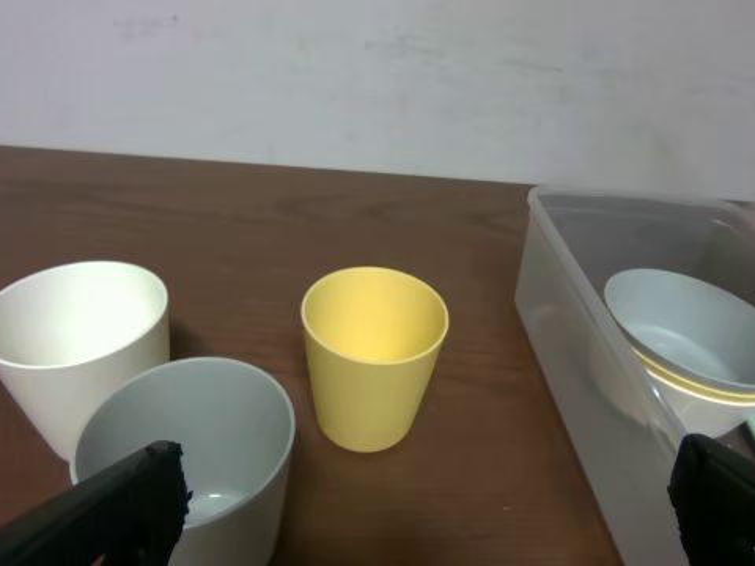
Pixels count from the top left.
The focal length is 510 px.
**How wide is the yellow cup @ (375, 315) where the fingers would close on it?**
63 millimeters

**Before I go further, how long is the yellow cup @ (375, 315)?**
102 millimeters

